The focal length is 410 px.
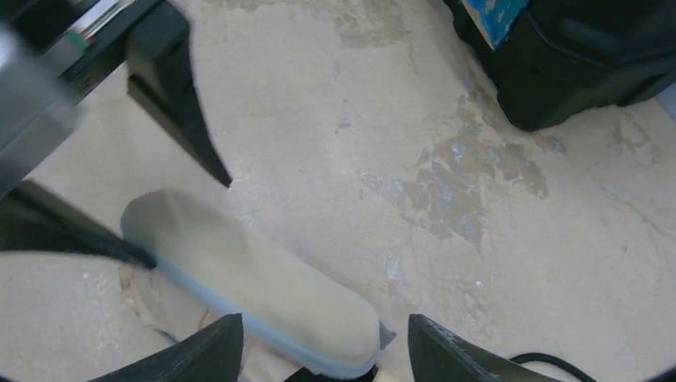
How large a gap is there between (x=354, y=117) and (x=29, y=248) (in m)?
0.28

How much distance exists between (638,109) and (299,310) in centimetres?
42.0

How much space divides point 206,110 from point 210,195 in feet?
0.29

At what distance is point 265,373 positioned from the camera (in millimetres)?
228

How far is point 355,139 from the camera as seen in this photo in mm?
378

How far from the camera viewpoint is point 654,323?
0.33 metres

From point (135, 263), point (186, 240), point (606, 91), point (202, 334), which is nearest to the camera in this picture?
point (202, 334)

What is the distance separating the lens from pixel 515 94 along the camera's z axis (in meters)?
0.37

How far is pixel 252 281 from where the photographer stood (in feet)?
0.75

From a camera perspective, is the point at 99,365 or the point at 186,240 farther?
the point at 99,365

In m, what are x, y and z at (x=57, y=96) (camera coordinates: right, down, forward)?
(-0.062, -0.021, 0.088)

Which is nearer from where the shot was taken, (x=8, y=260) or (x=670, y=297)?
(x=8, y=260)

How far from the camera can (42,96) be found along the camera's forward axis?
85 mm

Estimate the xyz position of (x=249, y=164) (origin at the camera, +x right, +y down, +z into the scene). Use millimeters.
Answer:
(-78, -23, 356)

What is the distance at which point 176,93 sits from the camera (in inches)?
7.09

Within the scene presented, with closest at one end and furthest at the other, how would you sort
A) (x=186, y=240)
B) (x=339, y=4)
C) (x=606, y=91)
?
(x=186, y=240), (x=606, y=91), (x=339, y=4)

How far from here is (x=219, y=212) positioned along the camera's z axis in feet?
0.84

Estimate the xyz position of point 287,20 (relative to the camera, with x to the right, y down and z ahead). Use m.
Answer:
(-0.053, -0.180, 0.435)

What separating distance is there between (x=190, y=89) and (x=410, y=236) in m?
0.22

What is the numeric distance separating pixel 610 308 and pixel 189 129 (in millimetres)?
348

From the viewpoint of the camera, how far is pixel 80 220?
18.1 centimetres

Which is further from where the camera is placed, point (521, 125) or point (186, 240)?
point (521, 125)

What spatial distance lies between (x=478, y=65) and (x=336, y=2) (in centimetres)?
16.7
